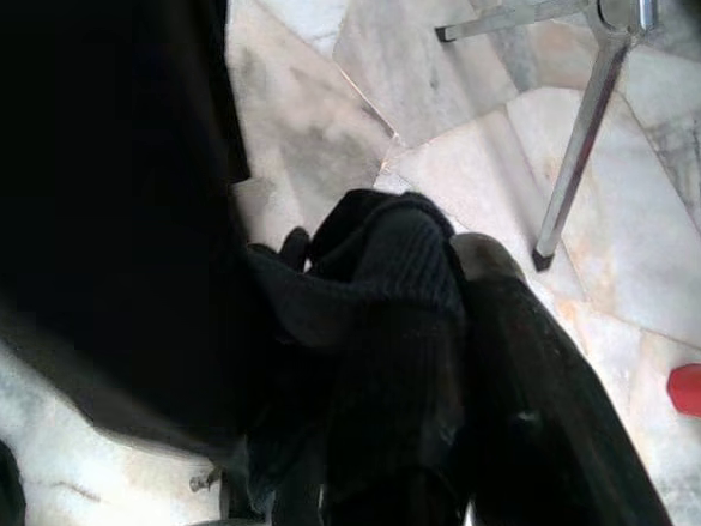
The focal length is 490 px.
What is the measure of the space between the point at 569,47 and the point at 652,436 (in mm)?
622

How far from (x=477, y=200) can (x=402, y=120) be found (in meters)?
0.161

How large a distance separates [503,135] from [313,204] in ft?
1.034

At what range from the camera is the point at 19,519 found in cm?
54.2

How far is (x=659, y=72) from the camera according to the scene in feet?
2.650

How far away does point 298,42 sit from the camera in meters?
0.696

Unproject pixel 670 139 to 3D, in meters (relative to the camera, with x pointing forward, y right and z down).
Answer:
(0.786, 0.534, -0.206)

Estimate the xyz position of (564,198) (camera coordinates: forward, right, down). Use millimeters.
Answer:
(582, 262, -79)

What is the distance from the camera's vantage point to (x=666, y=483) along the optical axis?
685 millimetres

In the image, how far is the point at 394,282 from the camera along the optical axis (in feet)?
0.206

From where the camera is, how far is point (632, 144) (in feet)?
2.528

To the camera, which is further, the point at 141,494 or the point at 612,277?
the point at 612,277

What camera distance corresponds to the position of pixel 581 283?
70.6cm

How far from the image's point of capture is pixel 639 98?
79.0cm

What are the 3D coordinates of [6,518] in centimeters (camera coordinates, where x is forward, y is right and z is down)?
(53.7, -36.7, 27.3)

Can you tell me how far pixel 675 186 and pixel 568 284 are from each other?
272mm

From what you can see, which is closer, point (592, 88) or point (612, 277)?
point (592, 88)

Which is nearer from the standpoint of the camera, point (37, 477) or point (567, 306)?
point (37, 477)

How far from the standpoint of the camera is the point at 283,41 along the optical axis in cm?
69.2

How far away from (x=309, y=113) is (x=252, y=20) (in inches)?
6.35

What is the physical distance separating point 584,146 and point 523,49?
332 mm
